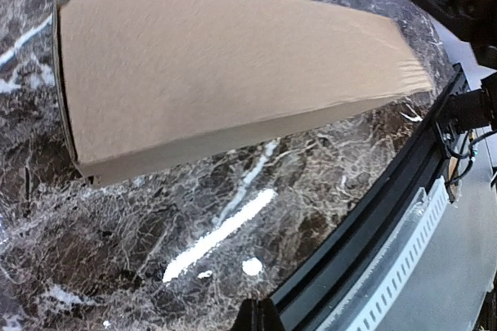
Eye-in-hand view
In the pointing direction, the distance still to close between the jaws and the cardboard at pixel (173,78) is 0.9 cm.
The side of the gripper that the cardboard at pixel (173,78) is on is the left.
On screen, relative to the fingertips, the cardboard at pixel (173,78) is higher.
